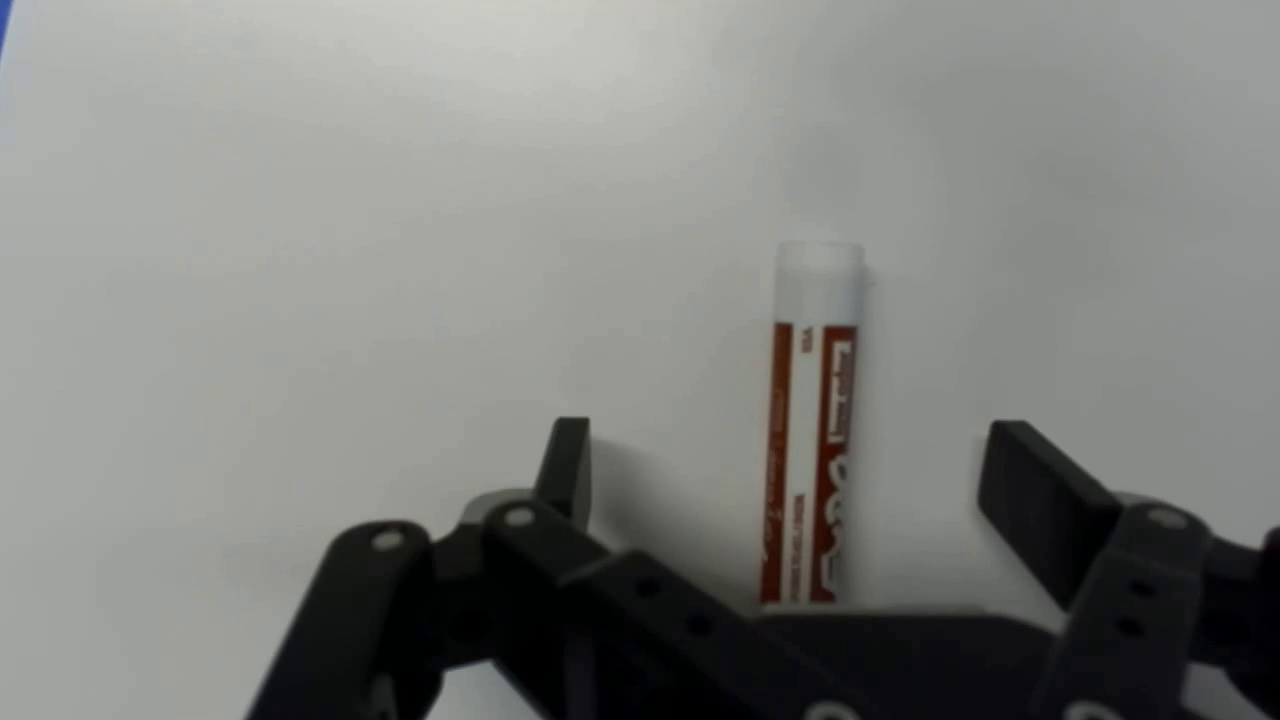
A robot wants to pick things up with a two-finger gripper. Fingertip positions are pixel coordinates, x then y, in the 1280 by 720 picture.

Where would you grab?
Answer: [[718, 416], [892, 427]]

